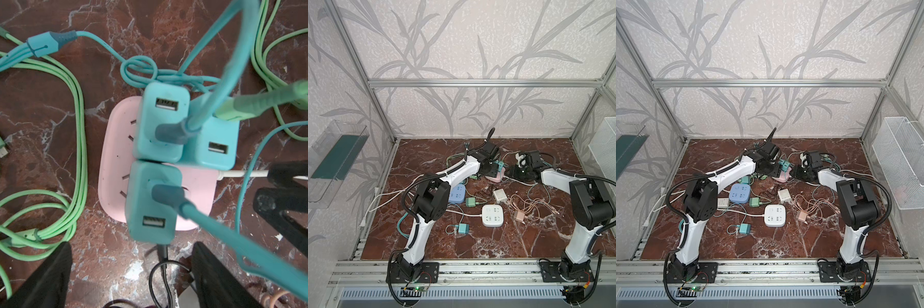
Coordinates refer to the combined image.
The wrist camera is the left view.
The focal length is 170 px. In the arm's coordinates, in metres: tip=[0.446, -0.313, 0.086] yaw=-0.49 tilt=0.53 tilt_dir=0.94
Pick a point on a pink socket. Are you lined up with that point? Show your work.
Pink socket: at (116, 149)
Going straight down, the gripper lands at: (125, 225)
Gap right in the picture ≈ -0.008 m
Gap up in the picture ≈ 0.057 m
Picture right, in the arm's axes = (cos(yaw), sin(yaw)) = (cos(-0.49), sin(-0.49)) = (0.882, -0.471)
Picture up, in the arm's axes = (-sin(yaw), cos(yaw)) = (0.471, 0.882)
Move = gap right · picture right + gap up · picture up = -0.008 · (0.882, -0.471) + 0.057 · (0.471, 0.882) = (0.020, 0.054) m
Goal = tip + move = (0.446, -0.313) + (0.020, 0.054) = (0.466, -0.259) m
Distance to move = √(0.020² + 0.054²) = 0.058 m
Lined up (within 0.02 m)? 0.058 ≥ 0.02, so no
